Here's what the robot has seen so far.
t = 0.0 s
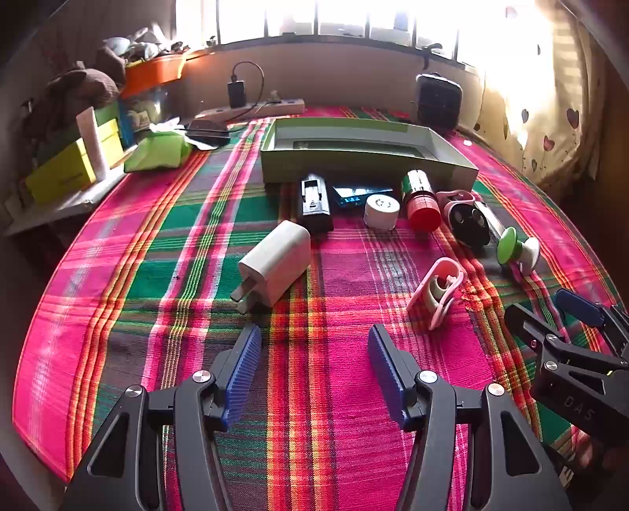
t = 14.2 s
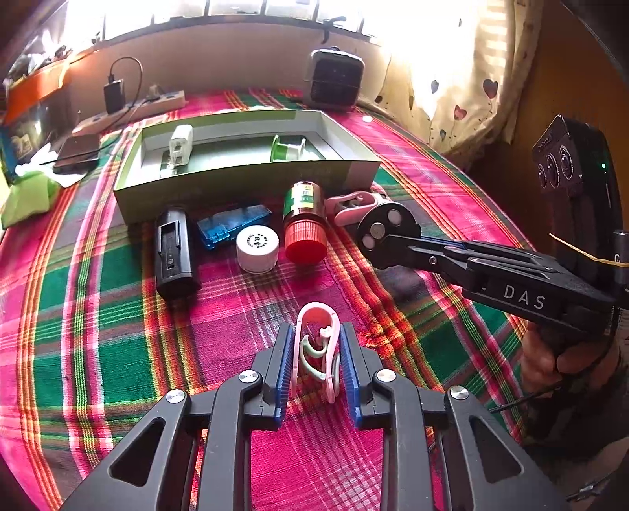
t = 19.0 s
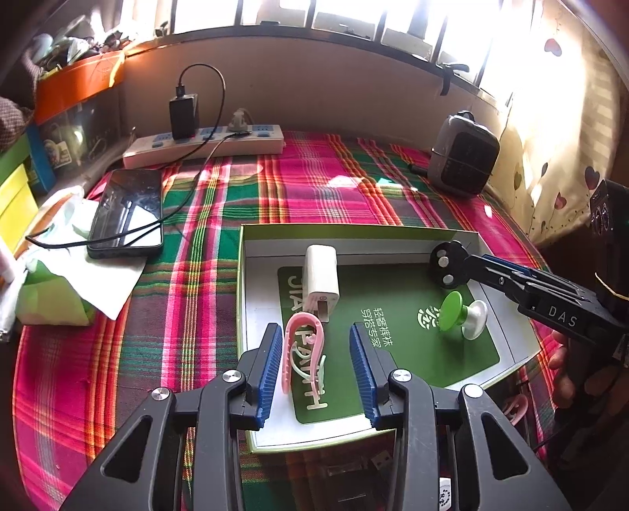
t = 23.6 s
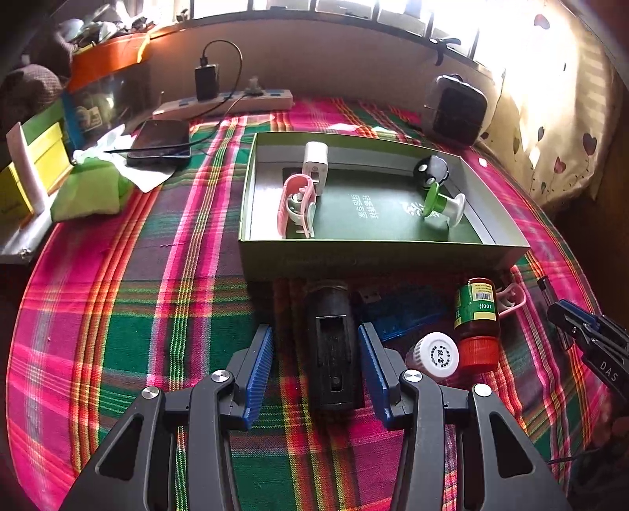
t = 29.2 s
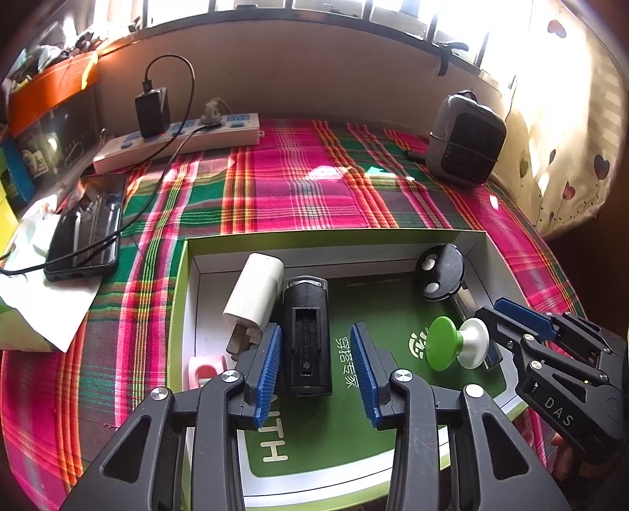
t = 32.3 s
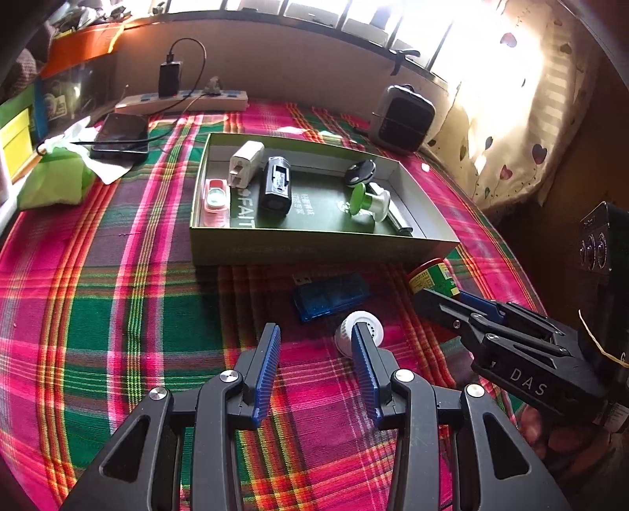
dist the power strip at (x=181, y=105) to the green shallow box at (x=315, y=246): 37.7 centimetres
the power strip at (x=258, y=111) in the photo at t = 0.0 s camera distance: 44.9 centimetres
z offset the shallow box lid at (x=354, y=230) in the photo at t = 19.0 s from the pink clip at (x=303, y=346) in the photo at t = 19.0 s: 5.2 centimetres
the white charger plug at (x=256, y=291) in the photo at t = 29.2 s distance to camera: 11.7 centimetres
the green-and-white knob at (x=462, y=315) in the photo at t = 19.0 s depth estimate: 15.9 centimetres
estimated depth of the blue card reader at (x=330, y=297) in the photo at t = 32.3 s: 15.6 centimetres
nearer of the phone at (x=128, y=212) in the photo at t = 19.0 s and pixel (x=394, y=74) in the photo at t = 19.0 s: The phone at (x=128, y=212) in the photo at t = 19.0 s
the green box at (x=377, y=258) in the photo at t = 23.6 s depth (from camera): 13.8 centimetres
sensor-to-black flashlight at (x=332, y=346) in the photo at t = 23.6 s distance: 10.7 centimetres
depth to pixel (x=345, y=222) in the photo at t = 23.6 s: 18.5 centimetres
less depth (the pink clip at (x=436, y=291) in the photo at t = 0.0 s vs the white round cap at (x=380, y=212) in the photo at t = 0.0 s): The pink clip
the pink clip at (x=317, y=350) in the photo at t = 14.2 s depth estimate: 12.2 centimetres
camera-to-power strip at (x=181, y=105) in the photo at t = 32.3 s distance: 30.2 centimetres
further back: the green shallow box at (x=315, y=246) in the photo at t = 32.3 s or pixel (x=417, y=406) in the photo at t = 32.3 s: The green shallow box at (x=315, y=246) in the photo at t = 32.3 s
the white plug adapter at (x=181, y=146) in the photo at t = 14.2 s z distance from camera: 19.6 centimetres
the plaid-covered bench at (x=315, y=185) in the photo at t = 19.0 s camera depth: 28.5 centimetres
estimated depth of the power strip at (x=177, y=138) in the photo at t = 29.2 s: 24.4 centimetres
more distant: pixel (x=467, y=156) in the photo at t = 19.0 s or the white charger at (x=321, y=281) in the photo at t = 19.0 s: Pixel (x=467, y=156) in the photo at t = 19.0 s
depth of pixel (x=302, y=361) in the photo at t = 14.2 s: 11.5 centimetres
